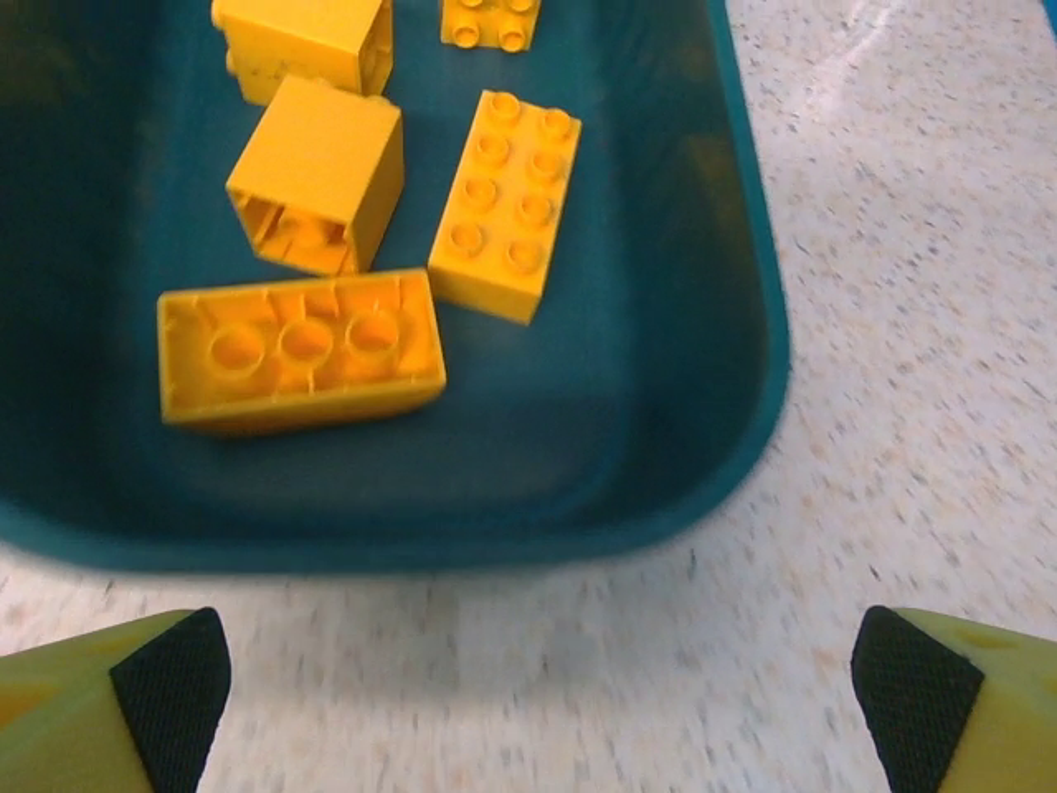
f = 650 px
Can you confirm whether the yellow-orange studded plastic brick located at <492, 248> is wider than 2 inches?
Options: No | Yes
No

In the image, to move the yellow-orange studded plastic brick located at <492, 248> to the dark teal plastic tray located at <585, 430>, is the direction down or up?
Options: up | down
down

